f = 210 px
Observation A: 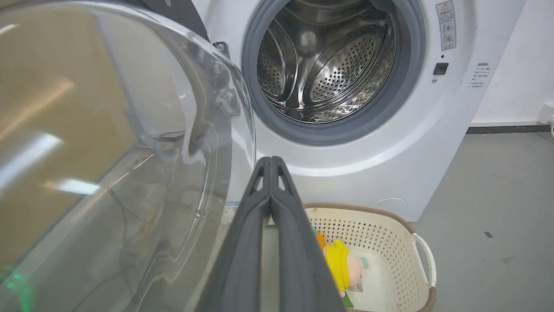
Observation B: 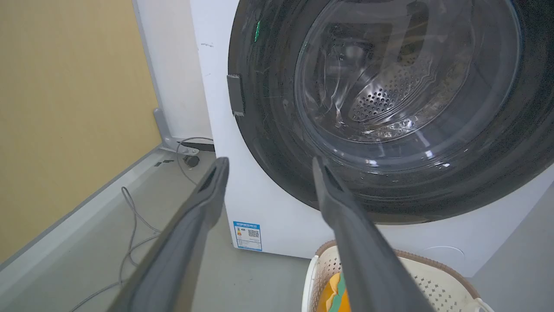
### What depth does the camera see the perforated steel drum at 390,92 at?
0.364 m

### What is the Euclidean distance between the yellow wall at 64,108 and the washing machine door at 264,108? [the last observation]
0.691 m

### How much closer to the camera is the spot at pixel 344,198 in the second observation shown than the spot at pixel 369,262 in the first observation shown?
0.505 m

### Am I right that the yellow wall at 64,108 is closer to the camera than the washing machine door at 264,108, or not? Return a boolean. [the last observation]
False

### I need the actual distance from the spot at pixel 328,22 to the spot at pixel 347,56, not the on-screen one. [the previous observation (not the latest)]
0.127 m

